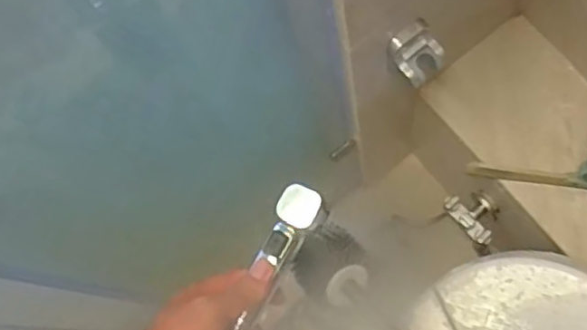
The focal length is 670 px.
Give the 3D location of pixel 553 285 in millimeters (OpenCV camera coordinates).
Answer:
(287, 132, 702)

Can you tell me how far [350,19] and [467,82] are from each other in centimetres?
38.5

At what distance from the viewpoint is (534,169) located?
90.7 cm

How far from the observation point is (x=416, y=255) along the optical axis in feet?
3.602

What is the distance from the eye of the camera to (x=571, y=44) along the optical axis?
899 millimetres

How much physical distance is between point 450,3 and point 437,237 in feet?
1.459

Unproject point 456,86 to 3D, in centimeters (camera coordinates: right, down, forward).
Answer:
(24.0, -11.5, 95.1)

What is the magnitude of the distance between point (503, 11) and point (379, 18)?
0.355m

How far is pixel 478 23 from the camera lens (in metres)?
0.915

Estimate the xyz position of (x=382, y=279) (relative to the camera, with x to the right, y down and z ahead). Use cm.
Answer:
(15.4, 19.1, 111.0)

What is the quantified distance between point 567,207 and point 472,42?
0.275 m

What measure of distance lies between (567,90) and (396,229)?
14.23 inches

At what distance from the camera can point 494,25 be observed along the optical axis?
0.960 meters

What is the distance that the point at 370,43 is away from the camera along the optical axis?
0.713 m

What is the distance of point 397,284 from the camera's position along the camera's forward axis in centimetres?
110.2

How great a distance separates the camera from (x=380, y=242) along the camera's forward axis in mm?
1112

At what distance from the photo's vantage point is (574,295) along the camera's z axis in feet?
2.273
